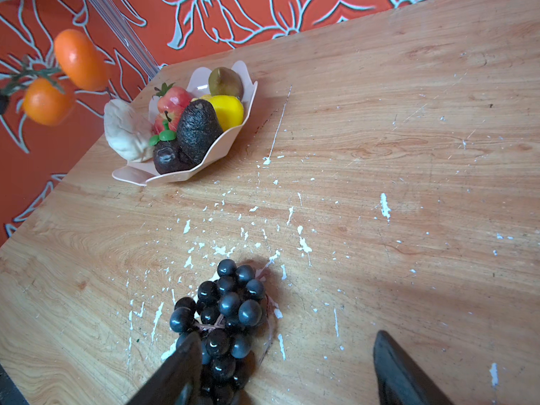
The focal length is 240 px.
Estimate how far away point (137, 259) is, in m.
0.335
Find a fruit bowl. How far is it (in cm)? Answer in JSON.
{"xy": [138, 172], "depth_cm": 37.1}
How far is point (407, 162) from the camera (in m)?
0.265
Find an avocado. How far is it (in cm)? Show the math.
Position in the image: (198, 129)
Endpoints: (182, 150), (213, 107)
Apparent size = √((213 - 182)² + (150 - 107)²) = 53 px
True size ≈ 6.6 cm
Distance = focal length · true size / apparent size = 240 · 6.6 / 53 = 29.9 cm
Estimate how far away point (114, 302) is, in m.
0.308
